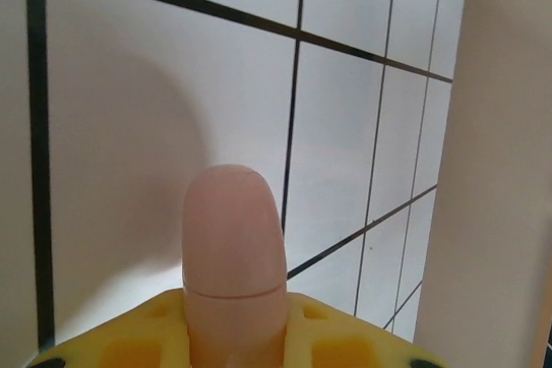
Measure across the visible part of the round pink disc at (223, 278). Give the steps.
Physical span ≈ 2.0 cm
Opposite edges: (183, 280), (286, 277)
Span in pixels = √((286 - 183)² + (280 - 277)²) = 103 px
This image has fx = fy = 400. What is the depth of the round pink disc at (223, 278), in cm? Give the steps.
Depth = focal length · physical span / span in pixels = 400 · 2.0 / 103 = 7.8 cm
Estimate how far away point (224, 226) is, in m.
0.074
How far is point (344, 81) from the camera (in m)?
0.189
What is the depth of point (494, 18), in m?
0.402
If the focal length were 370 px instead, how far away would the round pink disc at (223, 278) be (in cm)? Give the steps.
Depth = focal length · physical span / span in pixels = 370 · 2.0 / 103 = 7.2 cm
